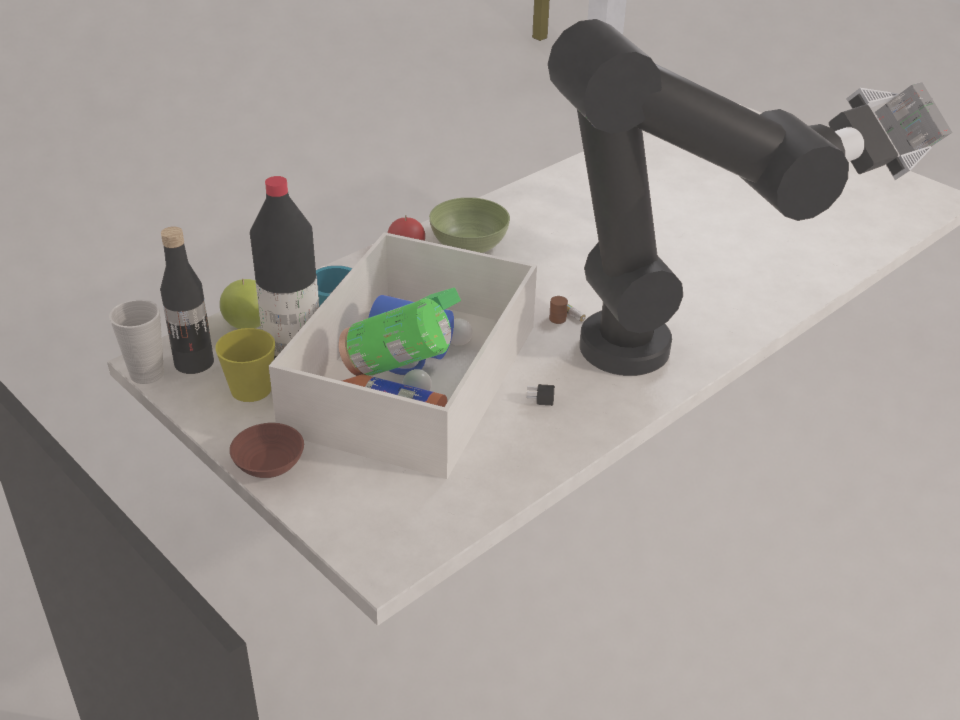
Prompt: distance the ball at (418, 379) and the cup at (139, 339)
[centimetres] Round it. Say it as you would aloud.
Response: forty-one centimetres

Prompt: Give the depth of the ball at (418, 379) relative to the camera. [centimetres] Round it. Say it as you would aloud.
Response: one hundred sixty centimetres

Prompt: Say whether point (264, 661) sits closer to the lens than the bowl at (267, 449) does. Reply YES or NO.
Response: NO

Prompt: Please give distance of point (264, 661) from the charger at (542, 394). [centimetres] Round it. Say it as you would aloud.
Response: ninety-six centimetres

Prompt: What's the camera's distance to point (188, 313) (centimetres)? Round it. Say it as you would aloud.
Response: one hundred sixty centimetres

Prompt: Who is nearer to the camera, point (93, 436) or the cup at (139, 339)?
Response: the cup at (139, 339)

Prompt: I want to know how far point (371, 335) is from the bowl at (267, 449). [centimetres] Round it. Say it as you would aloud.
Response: twenty-one centimetres

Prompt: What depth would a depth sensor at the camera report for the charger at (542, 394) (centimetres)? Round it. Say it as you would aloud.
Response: one hundred sixty centimetres

